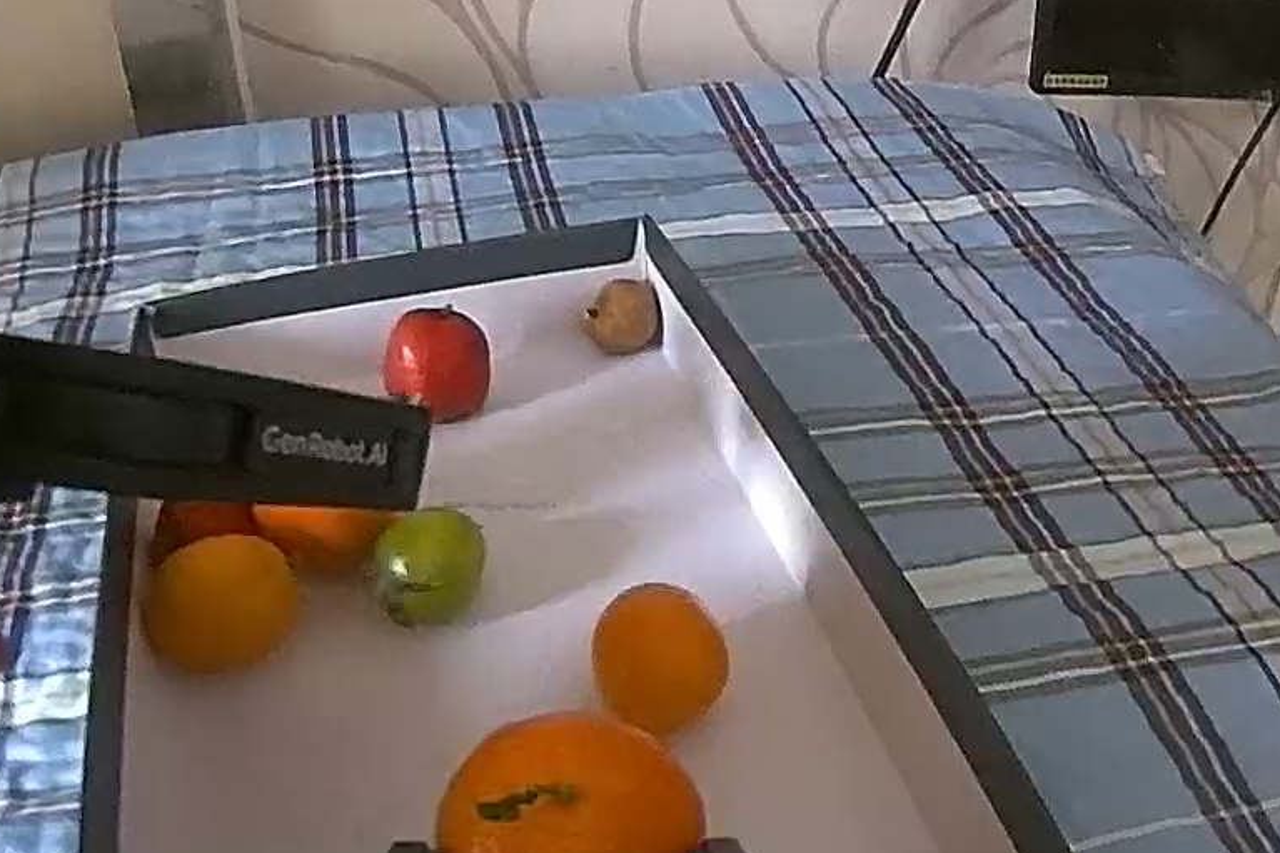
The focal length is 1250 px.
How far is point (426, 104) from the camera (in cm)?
68.9
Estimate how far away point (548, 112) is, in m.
0.549
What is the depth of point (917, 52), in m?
0.692
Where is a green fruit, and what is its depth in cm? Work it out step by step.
Pixel: (431, 555)
Opposite edges: (428, 508), (428, 625)
Size in pixels = 625 - 508 = 117 px
Actual size ≈ 2.9 cm
Distance = focal length × actual size / size in pixels = 1250 × 2.9 / 117 = 31.0 cm
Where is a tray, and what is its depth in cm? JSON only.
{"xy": [848, 757], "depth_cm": 27.4}
